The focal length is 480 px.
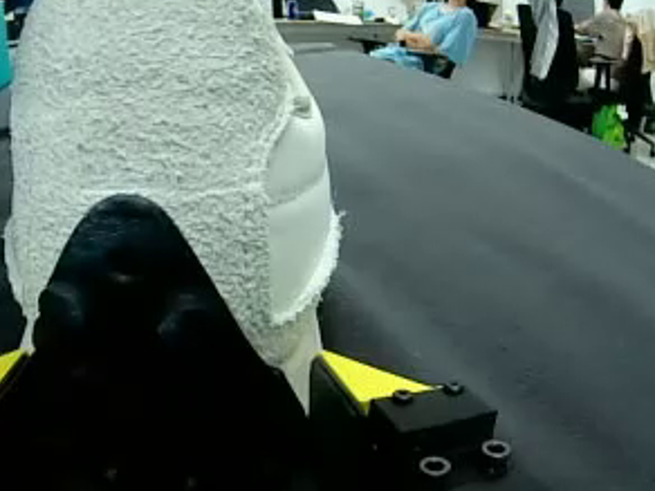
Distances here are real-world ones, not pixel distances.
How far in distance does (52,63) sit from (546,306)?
191 mm

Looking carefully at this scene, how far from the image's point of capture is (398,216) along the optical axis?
0.810 ft

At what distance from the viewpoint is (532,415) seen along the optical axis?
13.2cm

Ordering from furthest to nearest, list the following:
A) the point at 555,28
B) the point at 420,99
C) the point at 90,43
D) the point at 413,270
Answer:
1. the point at 555,28
2. the point at 420,99
3. the point at 413,270
4. the point at 90,43

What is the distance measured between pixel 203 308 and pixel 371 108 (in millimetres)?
418

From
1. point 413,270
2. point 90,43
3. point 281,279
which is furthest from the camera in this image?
point 413,270

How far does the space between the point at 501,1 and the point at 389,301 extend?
13.150 ft

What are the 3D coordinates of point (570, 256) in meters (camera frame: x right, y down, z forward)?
(0.126, 0.010, 0.220)

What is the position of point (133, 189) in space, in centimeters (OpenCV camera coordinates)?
(-3.4, -1.0, 7.9)

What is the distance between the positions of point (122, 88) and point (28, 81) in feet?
0.073

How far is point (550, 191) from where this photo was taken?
294 mm

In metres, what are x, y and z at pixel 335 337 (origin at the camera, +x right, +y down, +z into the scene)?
(0.004, 0.031, 0.160)

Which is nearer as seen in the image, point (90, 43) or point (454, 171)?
point (90, 43)

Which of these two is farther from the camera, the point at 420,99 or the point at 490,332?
the point at 420,99

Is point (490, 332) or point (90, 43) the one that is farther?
point (490, 332)

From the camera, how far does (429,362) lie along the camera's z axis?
0.153 m

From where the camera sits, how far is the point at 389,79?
0.628m

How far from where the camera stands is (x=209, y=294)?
82 mm

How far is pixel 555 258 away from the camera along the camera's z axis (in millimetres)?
217

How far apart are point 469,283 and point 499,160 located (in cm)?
17.9

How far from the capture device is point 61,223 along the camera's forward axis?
0.077 meters

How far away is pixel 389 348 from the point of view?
0.515 feet
